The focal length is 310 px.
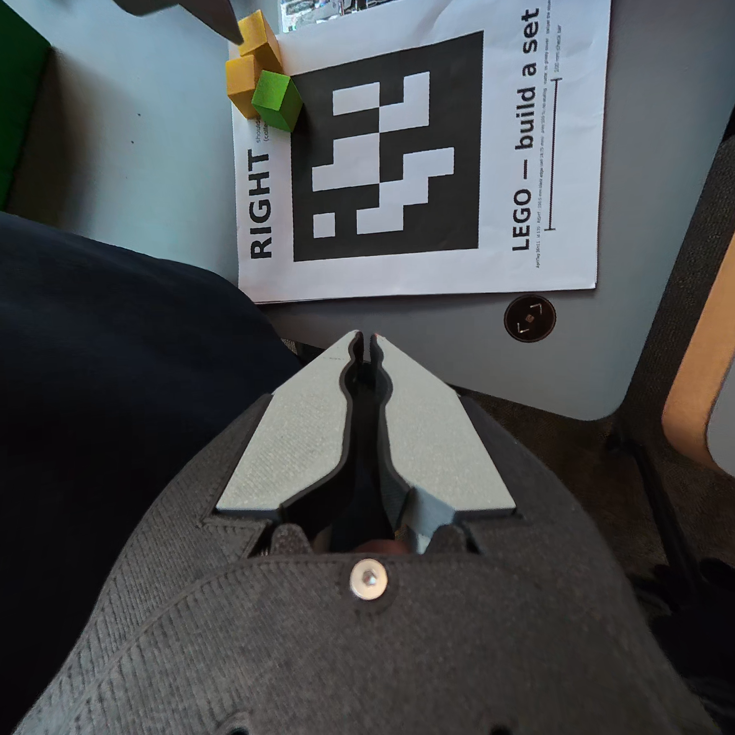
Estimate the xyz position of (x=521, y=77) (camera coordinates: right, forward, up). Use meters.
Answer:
(0.109, 0.218, 0.205)

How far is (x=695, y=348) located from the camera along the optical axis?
172 mm

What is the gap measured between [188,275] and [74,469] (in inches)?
5.83

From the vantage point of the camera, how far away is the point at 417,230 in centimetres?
24.2

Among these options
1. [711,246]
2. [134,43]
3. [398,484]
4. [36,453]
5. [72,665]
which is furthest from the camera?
[711,246]

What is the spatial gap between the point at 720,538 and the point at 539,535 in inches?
47.86

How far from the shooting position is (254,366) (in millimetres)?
204

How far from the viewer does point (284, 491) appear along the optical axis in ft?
0.221

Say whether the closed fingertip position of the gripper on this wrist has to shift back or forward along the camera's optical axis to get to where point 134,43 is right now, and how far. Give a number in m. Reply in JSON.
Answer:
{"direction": "forward", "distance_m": 0.133}

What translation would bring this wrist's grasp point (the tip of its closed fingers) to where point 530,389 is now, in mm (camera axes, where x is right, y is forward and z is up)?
(124, 80, -31)

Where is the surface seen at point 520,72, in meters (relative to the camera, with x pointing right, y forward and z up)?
(0.108, 0.218, 0.208)

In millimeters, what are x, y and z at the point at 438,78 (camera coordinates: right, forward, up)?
(53, 230, 215)

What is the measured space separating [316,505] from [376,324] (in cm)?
20.0

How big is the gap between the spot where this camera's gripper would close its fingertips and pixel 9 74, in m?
0.446

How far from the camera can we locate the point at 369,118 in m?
0.244

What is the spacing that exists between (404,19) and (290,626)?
0.355 metres

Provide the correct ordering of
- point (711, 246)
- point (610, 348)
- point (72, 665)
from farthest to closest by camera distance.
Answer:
point (711, 246) > point (610, 348) > point (72, 665)

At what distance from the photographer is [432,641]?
0.142 ft

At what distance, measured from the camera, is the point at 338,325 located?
0.863 ft

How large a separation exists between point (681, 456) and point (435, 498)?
1.109m

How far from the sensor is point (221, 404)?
0.545 ft

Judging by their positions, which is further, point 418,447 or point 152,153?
point 152,153

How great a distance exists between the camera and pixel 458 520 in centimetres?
6.3

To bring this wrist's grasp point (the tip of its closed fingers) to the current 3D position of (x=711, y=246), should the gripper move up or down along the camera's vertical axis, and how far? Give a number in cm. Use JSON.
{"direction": "up", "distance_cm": 28.6}

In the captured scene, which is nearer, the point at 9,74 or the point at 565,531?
the point at 565,531

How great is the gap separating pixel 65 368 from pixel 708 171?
14.59 inches

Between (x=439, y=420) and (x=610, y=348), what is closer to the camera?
(x=439, y=420)
